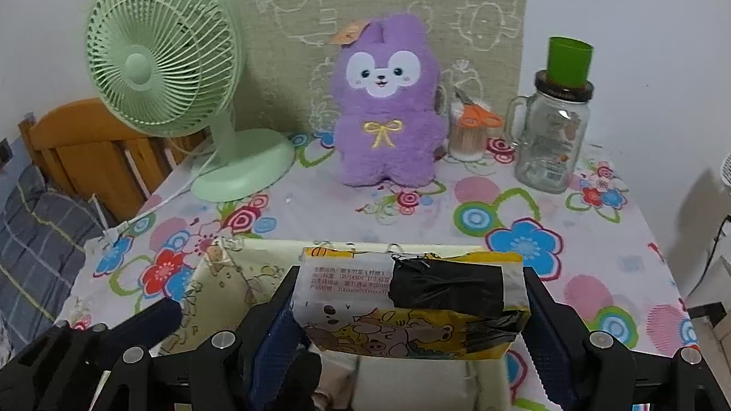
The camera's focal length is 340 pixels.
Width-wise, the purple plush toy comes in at 11.9 centimeters.
